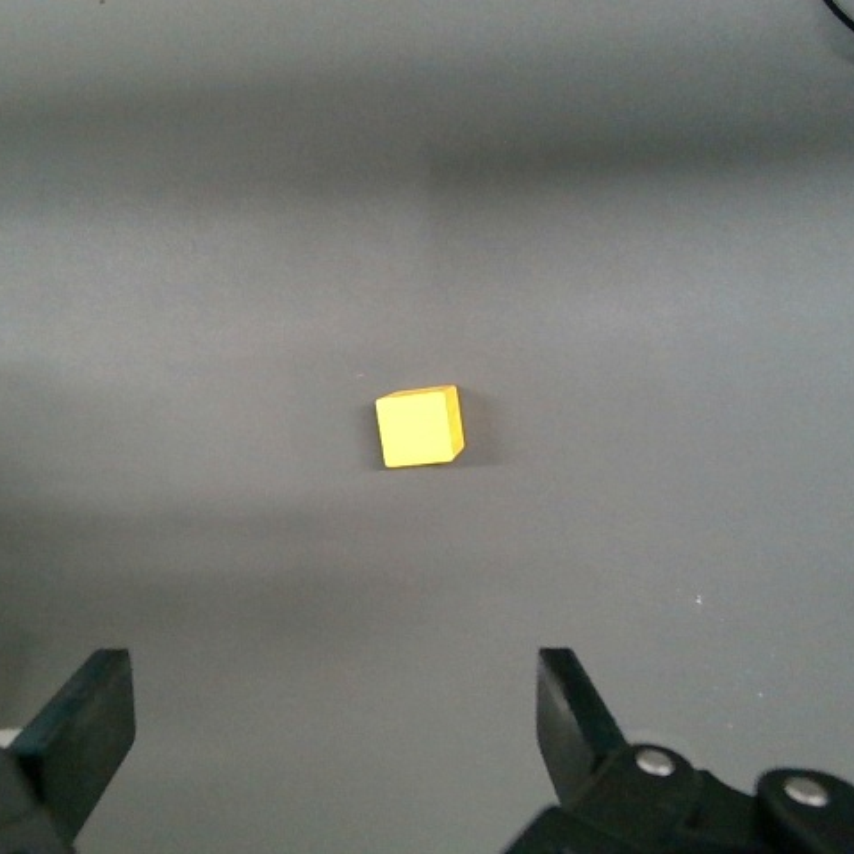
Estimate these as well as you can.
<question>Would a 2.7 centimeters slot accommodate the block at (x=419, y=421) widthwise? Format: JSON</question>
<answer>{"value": false}</answer>
